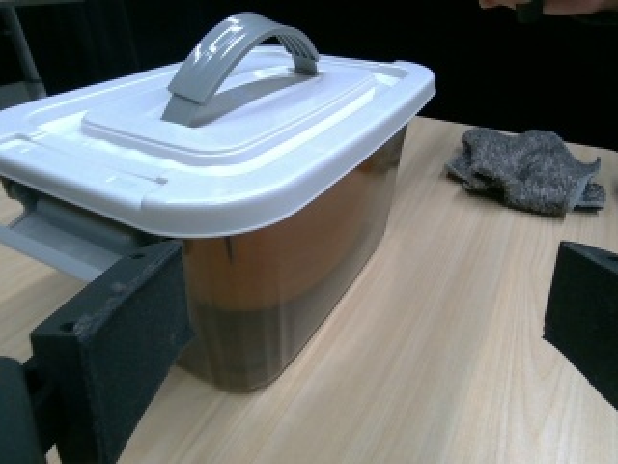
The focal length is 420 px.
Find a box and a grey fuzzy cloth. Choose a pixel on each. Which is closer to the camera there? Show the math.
Box: at (226, 151), depth ≈ 17.4 cm
Grey fuzzy cloth: at (522, 169), depth ≈ 41.2 cm
Comparison: 17.4 < 41.2
Closer to the camera: box
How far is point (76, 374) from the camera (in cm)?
5.9
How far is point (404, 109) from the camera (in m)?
0.230
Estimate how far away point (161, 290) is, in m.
0.078
